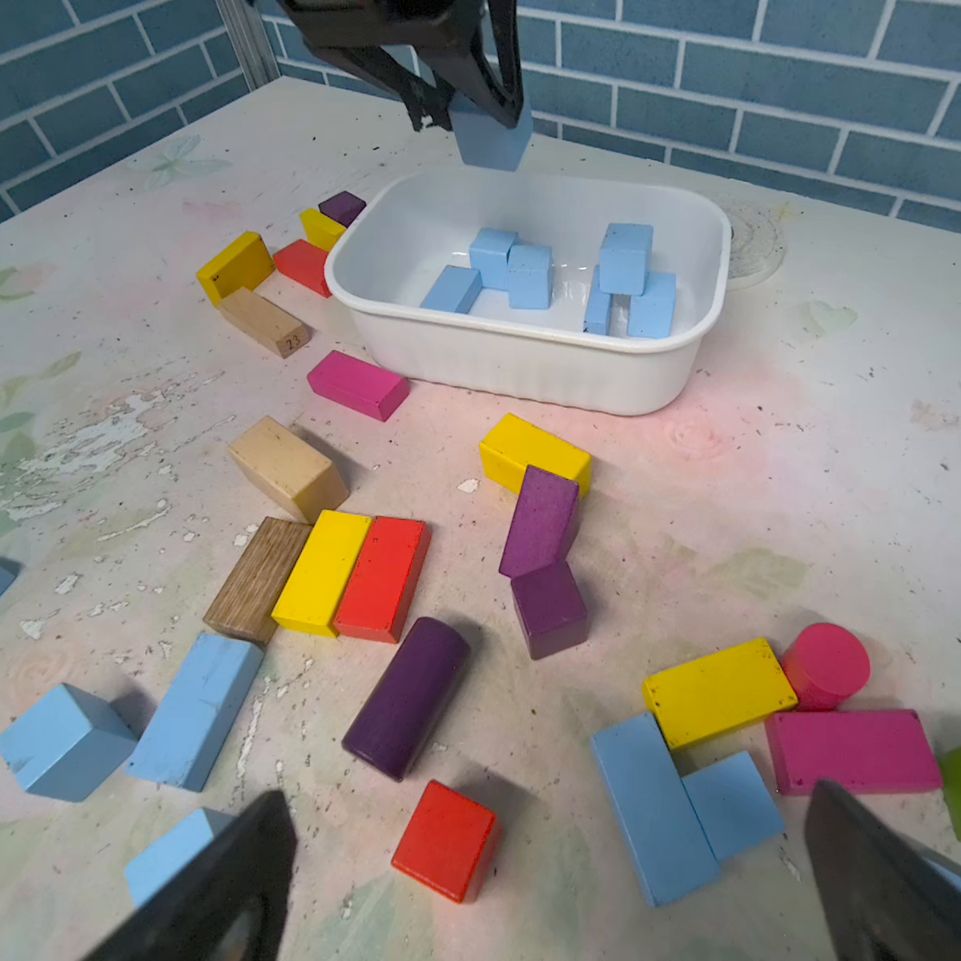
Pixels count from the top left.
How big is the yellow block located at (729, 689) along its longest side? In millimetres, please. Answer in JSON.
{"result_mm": 60}
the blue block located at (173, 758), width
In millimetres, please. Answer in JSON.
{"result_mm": 32}
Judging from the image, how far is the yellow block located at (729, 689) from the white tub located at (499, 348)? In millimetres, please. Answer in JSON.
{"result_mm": 210}
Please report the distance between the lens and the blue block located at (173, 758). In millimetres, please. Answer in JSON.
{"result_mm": 229}
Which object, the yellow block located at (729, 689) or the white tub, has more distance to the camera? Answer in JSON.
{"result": "white tub"}
